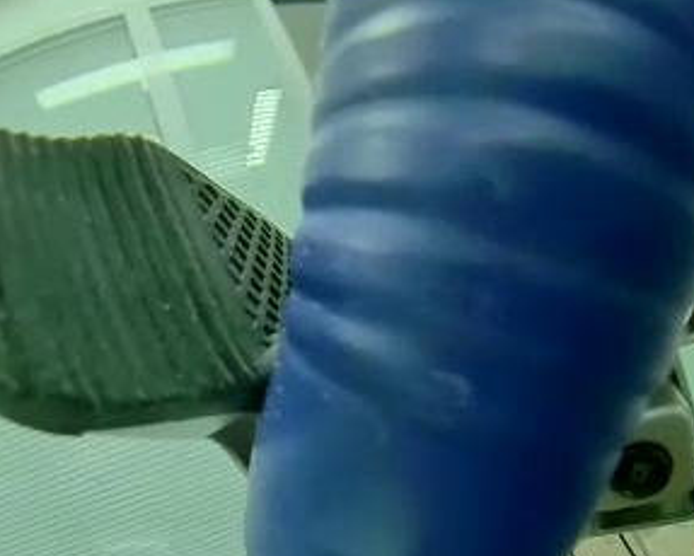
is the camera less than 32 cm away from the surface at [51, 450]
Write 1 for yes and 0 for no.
0
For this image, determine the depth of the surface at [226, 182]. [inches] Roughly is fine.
45 in
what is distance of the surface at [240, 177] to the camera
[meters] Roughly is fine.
1.17 m
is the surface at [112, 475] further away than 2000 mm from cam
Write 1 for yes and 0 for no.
0
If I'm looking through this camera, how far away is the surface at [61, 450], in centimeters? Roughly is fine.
77 cm
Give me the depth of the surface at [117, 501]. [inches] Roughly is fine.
31 in
